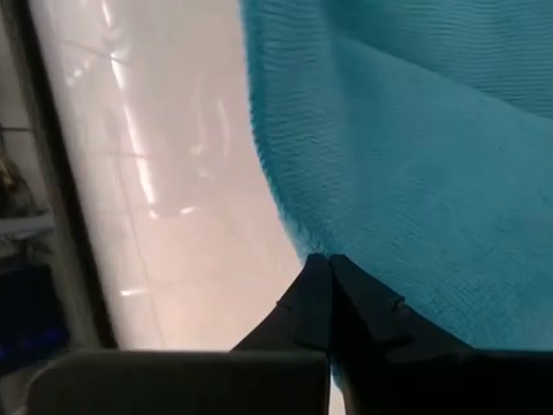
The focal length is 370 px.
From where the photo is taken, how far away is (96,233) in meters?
0.333

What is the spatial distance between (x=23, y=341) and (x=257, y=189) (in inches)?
70.50

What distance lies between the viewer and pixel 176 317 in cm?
28.5

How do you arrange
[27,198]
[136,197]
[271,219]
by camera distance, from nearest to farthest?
[271,219] → [136,197] → [27,198]

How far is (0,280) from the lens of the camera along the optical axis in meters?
1.547

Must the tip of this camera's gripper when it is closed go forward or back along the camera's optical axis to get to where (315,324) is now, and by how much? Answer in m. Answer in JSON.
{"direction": "back", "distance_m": 0.044}

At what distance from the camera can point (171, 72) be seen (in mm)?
261

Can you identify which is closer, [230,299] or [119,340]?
[230,299]

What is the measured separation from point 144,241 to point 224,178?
3.82 inches

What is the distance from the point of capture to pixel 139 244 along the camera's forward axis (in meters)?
0.301

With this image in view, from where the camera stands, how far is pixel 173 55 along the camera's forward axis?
0.258 meters

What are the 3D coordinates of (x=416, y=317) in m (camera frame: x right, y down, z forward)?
(0.026, 0.020, 0.066)

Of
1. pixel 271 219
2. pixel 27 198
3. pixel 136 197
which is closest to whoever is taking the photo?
pixel 271 219

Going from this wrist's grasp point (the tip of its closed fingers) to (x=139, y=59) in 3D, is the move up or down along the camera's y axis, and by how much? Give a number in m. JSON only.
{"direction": "up", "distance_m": 0.128}

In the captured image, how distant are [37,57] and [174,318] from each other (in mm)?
266

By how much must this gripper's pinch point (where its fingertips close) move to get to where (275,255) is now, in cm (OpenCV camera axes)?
(-1.7, 0.9, 12.0)

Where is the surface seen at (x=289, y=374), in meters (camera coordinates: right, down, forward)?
(0.001, 0.016, 0.035)

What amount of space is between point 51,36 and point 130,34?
10.7 centimetres

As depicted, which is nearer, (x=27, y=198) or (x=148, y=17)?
(x=148, y=17)

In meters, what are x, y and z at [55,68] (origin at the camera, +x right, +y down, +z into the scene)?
(-0.192, -0.121, 0.337)

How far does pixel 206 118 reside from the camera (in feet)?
0.815

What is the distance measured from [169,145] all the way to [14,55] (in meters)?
0.200

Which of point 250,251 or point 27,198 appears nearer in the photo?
point 250,251

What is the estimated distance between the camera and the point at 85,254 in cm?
33.9

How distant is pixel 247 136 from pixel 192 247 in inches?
3.55

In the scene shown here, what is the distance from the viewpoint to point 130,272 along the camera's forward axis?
1.022 ft

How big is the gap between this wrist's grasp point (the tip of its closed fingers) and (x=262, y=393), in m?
0.075
